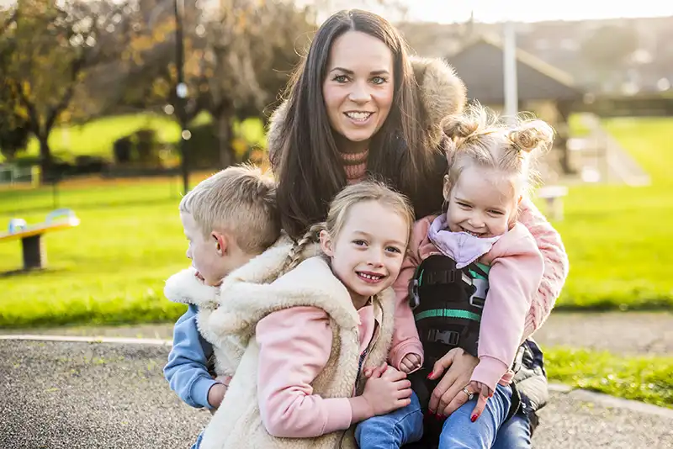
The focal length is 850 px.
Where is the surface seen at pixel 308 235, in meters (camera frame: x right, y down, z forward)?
(-0.09, 0.04, 2.84)

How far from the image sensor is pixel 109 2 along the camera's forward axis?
71.4ft

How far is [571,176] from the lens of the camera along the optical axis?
94.2 feet

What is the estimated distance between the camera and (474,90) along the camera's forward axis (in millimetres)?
28438

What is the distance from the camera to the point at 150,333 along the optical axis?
22.8 feet

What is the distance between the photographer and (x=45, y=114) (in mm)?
20344

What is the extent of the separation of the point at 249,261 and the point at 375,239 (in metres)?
0.45

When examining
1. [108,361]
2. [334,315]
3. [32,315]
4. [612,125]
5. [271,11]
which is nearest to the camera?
[334,315]

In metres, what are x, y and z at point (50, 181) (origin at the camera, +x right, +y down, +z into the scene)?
(-8.58, -1.30, 25.52)

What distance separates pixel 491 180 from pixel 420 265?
15.0 inches

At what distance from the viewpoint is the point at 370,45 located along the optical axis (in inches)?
120

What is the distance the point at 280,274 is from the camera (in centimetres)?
279

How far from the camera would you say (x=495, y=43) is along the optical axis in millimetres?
30938

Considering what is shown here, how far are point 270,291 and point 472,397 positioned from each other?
72 cm

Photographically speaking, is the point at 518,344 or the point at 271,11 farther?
the point at 271,11

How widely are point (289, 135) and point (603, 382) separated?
126 inches

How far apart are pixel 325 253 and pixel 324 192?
38 centimetres

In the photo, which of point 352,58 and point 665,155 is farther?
point 665,155

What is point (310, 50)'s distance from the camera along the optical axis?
10.4ft

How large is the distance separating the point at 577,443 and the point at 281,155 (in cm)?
235

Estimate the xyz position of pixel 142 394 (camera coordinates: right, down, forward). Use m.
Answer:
(-1.16, 1.02, 5.09)

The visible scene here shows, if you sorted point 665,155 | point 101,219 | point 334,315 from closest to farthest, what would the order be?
point 334,315 → point 101,219 → point 665,155

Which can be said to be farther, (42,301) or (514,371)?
(42,301)
